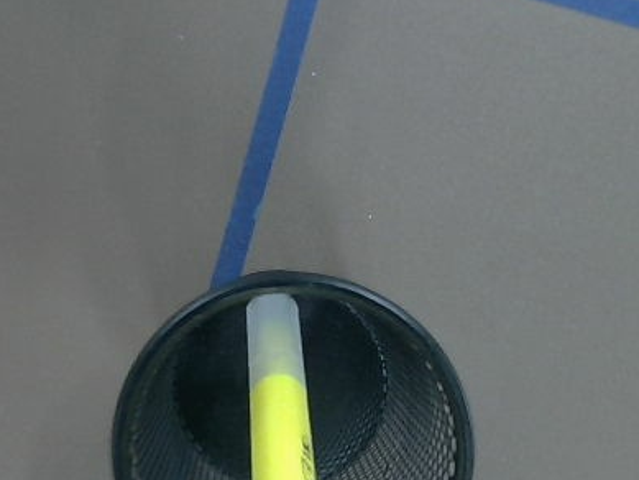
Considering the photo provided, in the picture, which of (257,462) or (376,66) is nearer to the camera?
(257,462)

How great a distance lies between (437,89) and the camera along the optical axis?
0.284 m

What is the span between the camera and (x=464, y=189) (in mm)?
286

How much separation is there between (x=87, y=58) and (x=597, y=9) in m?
0.182

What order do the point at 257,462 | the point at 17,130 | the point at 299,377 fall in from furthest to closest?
1. the point at 17,130
2. the point at 299,377
3. the point at 257,462

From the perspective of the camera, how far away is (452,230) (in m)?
0.286

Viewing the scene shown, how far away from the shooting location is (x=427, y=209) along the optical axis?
285 mm

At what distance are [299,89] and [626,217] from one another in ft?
0.418

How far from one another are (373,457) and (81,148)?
5.97 inches

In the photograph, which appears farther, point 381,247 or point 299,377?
point 381,247

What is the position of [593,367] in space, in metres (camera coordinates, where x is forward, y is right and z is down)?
(0.290, 0.101, 0.047)

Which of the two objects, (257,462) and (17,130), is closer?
(257,462)

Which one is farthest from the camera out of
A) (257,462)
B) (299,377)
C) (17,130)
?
(17,130)

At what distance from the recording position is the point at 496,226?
0.287 m

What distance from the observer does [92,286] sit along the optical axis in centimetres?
27.5

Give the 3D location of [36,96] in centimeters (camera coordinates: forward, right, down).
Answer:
(27.3, -10.2, -5.2)

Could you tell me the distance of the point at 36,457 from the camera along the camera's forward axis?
27.5 centimetres

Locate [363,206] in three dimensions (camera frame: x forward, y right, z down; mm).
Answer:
(283, 16, -12)

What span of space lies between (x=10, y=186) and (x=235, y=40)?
0.319ft

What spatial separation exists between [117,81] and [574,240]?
175mm

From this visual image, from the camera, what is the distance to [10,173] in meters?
0.272

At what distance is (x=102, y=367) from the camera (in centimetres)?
27.6

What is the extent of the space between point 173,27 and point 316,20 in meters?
0.051
